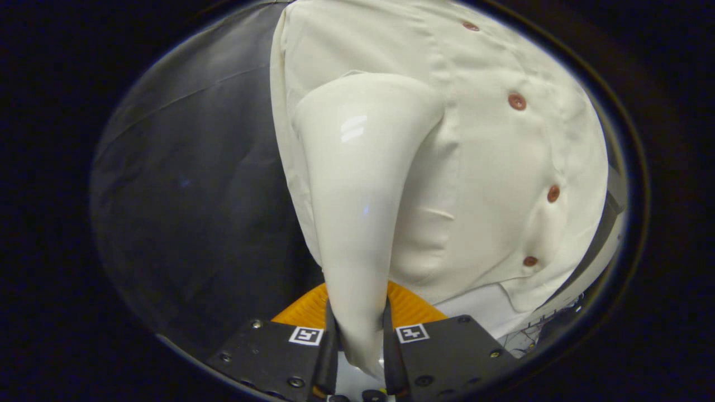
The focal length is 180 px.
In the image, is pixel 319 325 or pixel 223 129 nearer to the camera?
pixel 319 325

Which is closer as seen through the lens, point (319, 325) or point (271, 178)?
point (319, 325)

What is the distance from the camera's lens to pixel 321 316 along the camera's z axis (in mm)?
85

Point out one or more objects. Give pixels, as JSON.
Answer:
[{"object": "cream garment steamer", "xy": [363, 183]}, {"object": "cream button-up shirt", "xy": [503, 167]}]

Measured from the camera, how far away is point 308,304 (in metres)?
0.097

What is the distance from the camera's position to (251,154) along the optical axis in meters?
0.317

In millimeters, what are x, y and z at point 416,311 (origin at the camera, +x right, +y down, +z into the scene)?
(32, 69, 88)

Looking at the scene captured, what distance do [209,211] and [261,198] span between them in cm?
12.4

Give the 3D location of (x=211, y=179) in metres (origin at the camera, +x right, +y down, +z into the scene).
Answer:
(-0.309, -0.068, 0.277)

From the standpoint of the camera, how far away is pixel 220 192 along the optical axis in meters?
0.292

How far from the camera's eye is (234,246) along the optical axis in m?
0.306

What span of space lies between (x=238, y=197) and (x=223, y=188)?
43 mm

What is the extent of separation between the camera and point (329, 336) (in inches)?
2.57

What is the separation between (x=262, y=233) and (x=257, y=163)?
0.171 meters

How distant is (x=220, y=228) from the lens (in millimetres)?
290

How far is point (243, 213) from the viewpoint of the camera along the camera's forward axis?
12.68 inches

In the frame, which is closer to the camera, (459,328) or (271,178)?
(459,328)

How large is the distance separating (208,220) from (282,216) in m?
0.170
